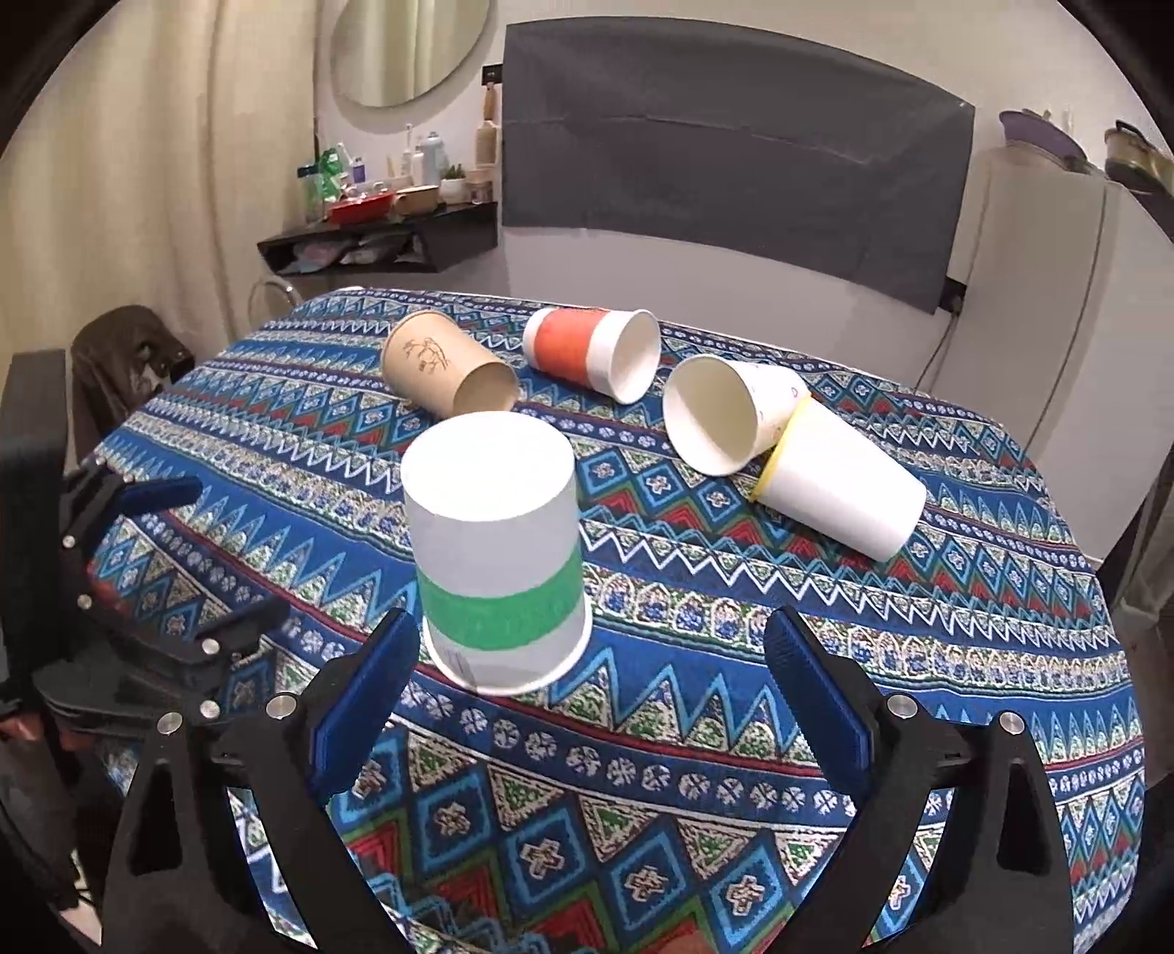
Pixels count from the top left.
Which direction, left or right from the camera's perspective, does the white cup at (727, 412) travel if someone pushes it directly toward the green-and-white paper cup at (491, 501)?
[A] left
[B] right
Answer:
A
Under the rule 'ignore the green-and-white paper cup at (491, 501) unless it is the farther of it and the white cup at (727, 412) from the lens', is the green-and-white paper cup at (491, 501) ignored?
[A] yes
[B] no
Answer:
A
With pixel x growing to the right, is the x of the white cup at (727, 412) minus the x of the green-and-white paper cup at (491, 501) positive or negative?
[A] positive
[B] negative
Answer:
A
